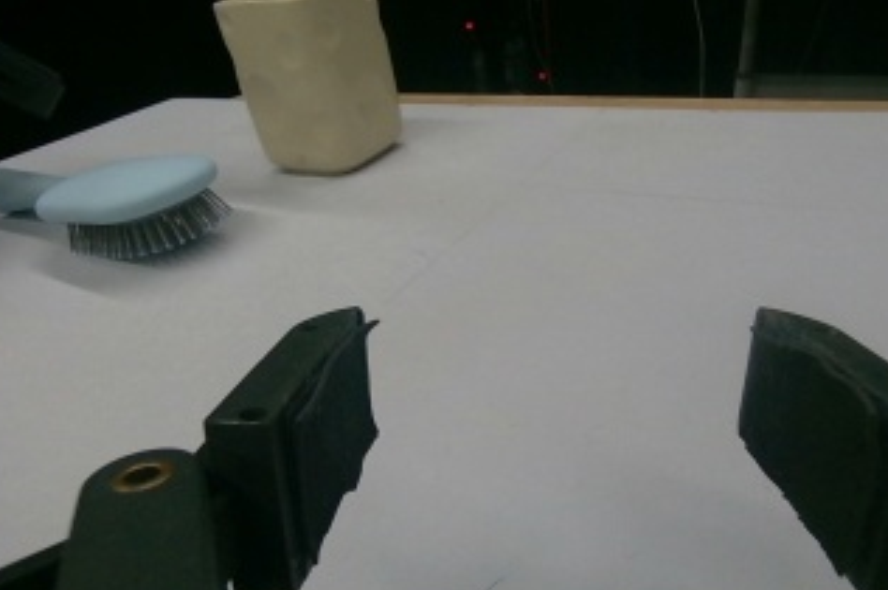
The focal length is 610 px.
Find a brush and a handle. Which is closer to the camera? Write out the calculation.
Brush: pixel (139, 206), depth ≈ 29.4 cm
Handle: pixel (9, 186), depth ≈ 39.2 cm
Comparison: 29.4 < 39.2
Closer to the camera: brush
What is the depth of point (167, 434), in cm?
21.2
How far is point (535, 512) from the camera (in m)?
0.168
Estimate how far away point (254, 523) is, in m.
0.071
